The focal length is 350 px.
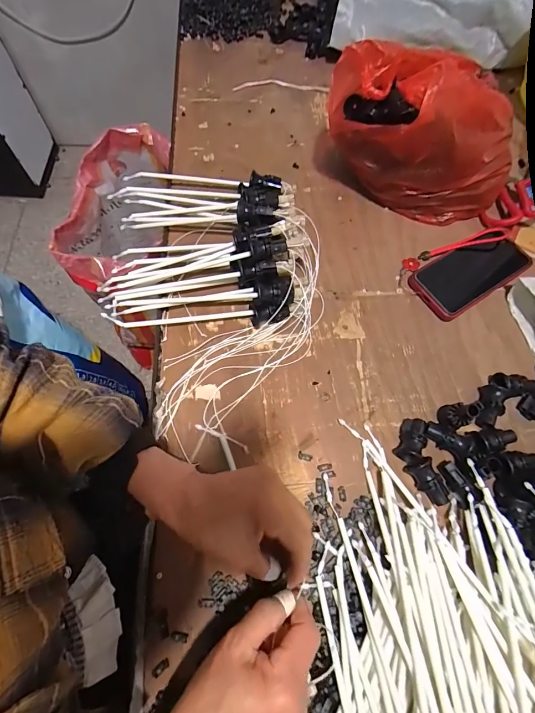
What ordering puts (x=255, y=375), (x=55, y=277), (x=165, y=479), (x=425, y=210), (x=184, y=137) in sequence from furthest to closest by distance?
(x=55, y=277), (x=184, y=137), (x=425, y=210), (x=255, y=375), (x=165, y=479)

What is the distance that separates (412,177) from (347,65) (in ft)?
0.527

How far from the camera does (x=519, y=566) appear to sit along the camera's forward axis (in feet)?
1.059

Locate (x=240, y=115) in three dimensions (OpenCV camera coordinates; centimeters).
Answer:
(-4.6, -41.1, 60.5)

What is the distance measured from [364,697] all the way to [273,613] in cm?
11.4

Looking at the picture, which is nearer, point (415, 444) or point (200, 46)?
point (415, 444)

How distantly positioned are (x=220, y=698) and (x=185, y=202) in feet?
1.702

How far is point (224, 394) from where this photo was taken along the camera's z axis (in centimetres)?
41.0

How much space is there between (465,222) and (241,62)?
504mm

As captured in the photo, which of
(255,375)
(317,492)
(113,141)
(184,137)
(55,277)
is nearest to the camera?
(317,492)

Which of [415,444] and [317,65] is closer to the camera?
[415,444]

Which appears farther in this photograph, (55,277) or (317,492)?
(55,277)

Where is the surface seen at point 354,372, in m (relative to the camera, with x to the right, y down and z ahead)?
(0.106, 0.020, 0.433)

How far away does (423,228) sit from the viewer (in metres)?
0.529

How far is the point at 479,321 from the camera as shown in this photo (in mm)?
467

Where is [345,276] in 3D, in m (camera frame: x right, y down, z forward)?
(0.107, -0.109, 0.484)

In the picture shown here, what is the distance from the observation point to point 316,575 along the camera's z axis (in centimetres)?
33.9

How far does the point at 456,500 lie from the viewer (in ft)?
1.242

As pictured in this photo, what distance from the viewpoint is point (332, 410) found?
0.413 m

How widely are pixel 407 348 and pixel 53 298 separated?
1187 mm

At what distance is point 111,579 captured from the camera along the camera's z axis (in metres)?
0.310

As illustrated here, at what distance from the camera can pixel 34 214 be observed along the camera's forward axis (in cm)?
131.2

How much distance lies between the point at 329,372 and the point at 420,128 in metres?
0.286
